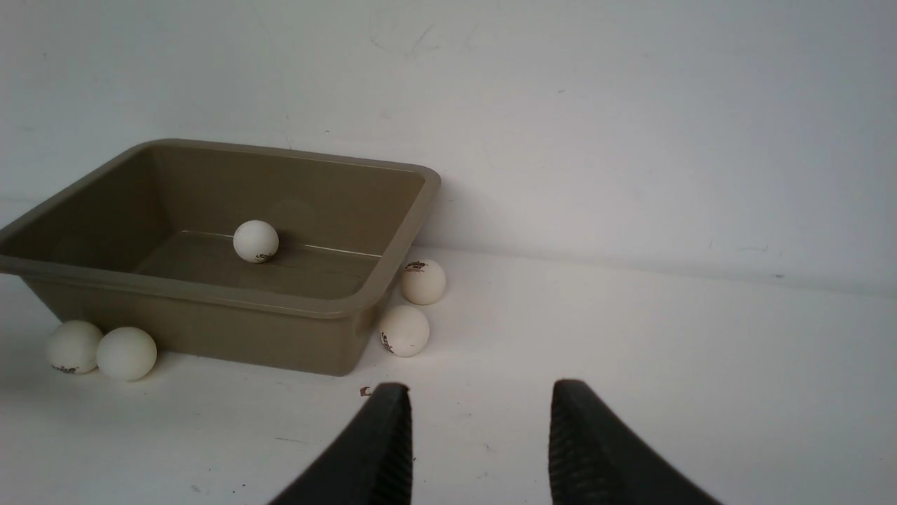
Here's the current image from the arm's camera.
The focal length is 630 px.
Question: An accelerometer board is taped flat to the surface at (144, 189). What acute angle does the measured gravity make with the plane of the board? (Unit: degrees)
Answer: 5 deg

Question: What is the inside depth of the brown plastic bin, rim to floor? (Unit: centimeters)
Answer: 9.7 centimeters

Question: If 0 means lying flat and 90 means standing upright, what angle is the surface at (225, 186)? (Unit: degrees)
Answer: 90 deg

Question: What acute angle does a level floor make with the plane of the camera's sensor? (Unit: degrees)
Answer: 58 deg

